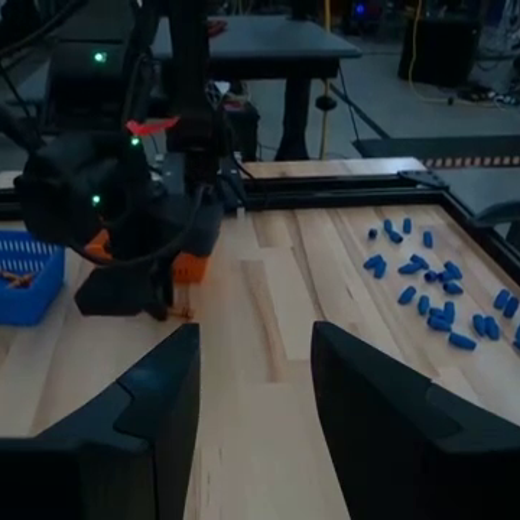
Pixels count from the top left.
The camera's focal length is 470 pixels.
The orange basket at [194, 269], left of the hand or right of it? left
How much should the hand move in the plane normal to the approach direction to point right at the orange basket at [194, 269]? 0.028 m left and 0.147 m down
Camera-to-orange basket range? 0.552 m
